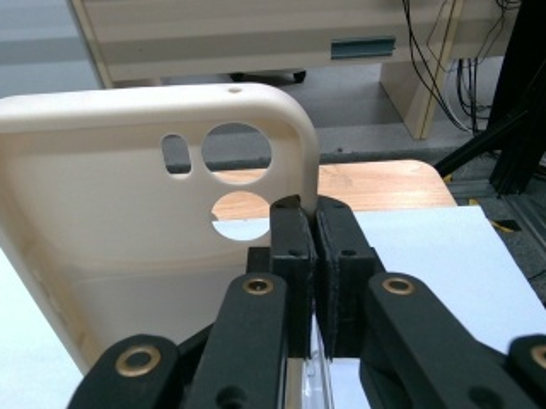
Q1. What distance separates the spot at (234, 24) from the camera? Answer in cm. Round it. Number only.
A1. 120

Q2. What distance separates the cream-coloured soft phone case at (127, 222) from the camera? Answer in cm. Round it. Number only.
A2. 13

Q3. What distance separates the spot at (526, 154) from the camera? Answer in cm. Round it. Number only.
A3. 113

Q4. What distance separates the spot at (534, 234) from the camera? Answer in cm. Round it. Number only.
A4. 111

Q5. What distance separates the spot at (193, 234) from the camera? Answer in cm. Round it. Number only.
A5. 14

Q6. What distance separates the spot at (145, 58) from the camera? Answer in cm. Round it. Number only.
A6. 127

